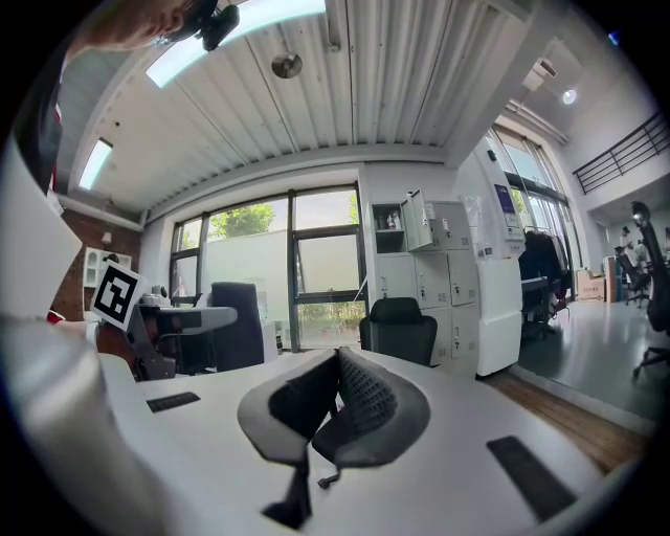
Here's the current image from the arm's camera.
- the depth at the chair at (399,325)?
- I'd estimate 102.2 centimetres.
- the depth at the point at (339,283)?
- I'd estimate 204.2 centimetres.
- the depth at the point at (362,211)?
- I'd estimate 176.2 centimetres.
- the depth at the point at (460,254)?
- I'd estimate 113.2 centimetres.
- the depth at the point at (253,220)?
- I'd estimate 217.4 centimetres.
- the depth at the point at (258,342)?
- I'd estimate 21.1 centimetres.
